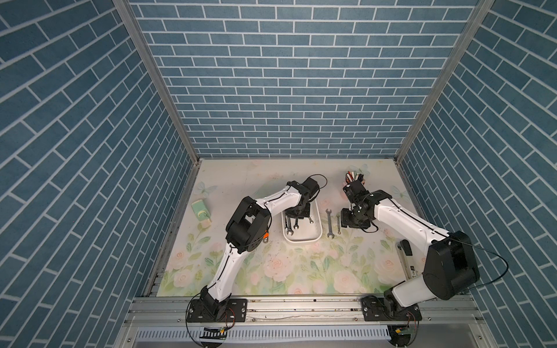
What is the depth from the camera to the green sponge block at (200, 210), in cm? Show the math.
Opposite edges: (196, 200), (204, 220)
Real span: about 9.8 cm
Span in the image = sqrt((204 - 196)^2 + (220 - 200)^2) = 22 px
Focal length: about 210 px
Distance = focal length * real span / span in the image = 210 * 9.8 / 22 = 93.5 cm
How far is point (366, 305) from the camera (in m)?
0.737
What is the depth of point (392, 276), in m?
0.837
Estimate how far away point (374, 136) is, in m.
1.160
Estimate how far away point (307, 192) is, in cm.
75.7
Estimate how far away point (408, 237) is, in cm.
53.1
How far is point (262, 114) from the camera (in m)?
1.048
